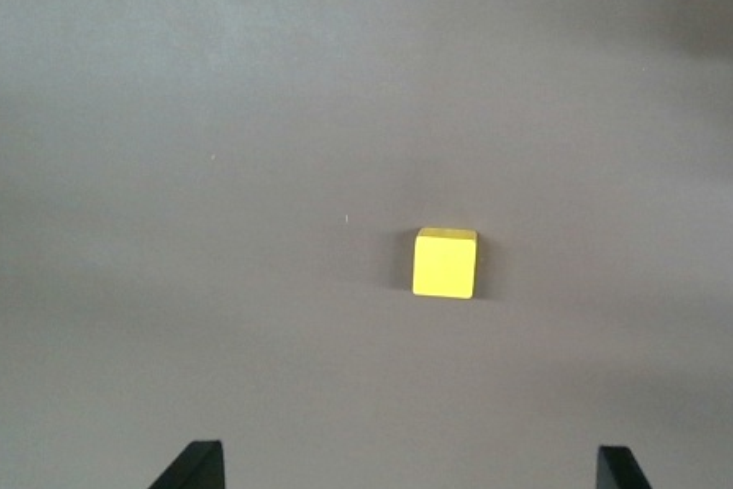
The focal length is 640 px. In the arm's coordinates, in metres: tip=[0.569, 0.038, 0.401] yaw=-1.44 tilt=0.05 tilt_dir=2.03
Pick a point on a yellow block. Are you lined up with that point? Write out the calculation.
Yellow block: pixel (445, 251)
Going straight down, the gripper lands at: (462, 247)
Gap right in the image ~ -0.014 m
Gap up in the image ~ -0.003 m
Image right, in the arm's axes = (cos(yaw), sin(yaw)) = (cos(-1.44), sin(-1.44)) = (0.130, -0.991)
Image up, in the arm's axes = (-sin(yaw), cos(yaw)) = (0.991, 0.130)
Move = gap right * image right + gap up * image up = -0.014 * (0.130, -0.991) + (-0.003) * (0.991, 0.130) = (-0.005, 0.013) m
Goal = tip + move = (0.569, 0.038) + (-0.005, 0.013) = (0.564, 0.051) m
Length of the move = sqrt((-0.005)**2 + 0.013**2) = 0.014 m
Lined up (within 0.02 m)? 0.014 < 0.02, so yes
